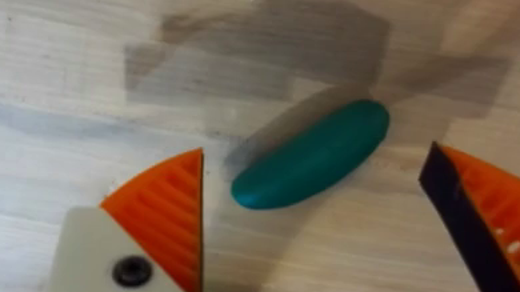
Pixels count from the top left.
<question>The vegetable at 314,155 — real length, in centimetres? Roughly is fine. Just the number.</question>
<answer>9</answer>
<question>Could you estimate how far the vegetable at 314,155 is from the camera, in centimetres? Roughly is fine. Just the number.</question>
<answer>24</answer>
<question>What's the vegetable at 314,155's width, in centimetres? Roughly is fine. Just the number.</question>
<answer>3</answer>
